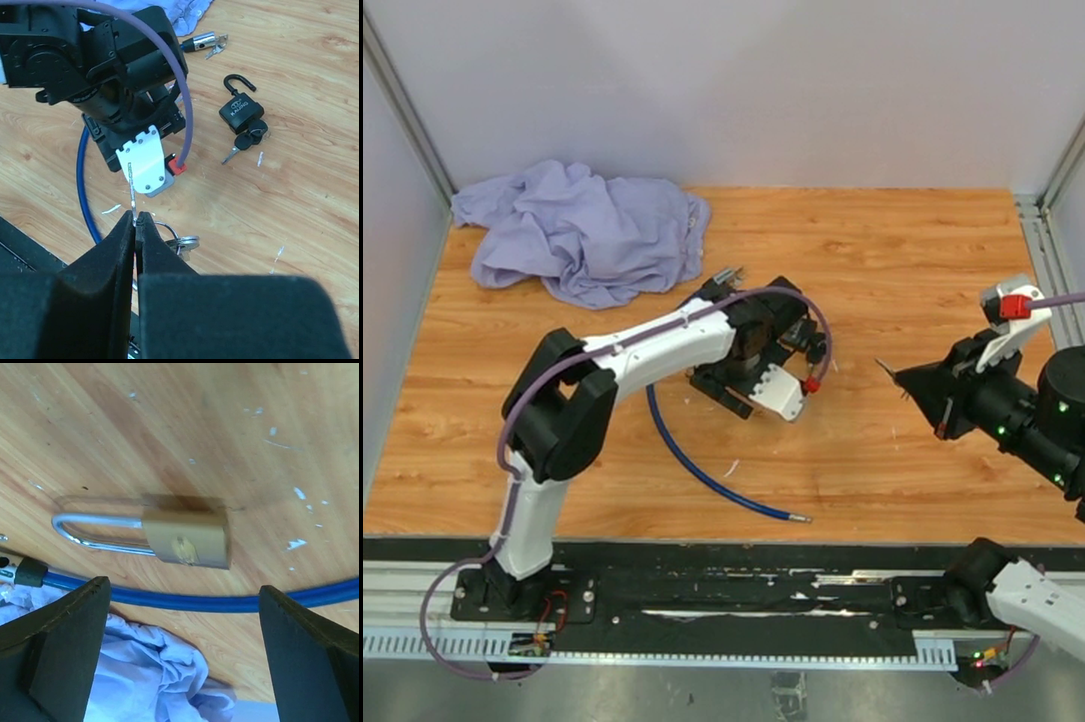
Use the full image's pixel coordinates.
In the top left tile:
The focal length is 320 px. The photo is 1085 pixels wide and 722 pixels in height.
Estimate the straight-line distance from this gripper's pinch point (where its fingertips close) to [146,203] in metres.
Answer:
0.369

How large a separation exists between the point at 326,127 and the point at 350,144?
0.042m

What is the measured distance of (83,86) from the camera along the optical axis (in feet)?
0.914

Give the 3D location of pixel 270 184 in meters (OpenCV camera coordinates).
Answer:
(0.135, 0.008, 0.497)

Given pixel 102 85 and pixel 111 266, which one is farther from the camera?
pixel 102 85

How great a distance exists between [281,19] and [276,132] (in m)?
0.241

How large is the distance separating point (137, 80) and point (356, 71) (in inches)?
16.41

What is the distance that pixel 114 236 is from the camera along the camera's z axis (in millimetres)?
109

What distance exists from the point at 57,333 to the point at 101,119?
13.10 inches

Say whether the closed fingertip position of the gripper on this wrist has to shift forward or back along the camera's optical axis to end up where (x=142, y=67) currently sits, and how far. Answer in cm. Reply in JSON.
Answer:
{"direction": "forward", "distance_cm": 14.8}

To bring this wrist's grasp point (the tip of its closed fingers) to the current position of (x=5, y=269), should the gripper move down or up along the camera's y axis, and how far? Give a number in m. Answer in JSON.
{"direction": "down", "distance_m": 0.131}

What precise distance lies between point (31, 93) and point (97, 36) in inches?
16.69

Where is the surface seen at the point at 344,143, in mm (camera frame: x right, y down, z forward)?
(247, -55, 505)

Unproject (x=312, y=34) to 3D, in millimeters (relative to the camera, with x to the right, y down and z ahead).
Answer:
(234, -259, 588)

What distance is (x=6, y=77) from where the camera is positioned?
0.253 meters

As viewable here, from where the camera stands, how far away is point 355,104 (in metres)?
0.526

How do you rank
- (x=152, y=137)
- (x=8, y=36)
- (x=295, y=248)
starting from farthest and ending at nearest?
1. (x=295, y=248)
2. (x=152, y=137)
3. (x=8, y=36)

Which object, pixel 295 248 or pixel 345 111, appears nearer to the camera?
pixel 295 248

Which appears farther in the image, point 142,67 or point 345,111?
point 345,111

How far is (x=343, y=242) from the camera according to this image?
1.485 feet

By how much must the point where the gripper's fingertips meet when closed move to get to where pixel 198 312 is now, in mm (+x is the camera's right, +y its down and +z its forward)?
(21, -5, -116)

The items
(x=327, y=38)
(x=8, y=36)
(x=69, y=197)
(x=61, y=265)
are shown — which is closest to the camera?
(x=8, y=36)

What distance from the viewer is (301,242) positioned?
46.0 cm

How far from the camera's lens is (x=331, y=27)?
1.925ft

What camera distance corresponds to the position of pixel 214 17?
63.9 cm

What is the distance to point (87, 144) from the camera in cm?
57.4

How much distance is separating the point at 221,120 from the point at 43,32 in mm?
362
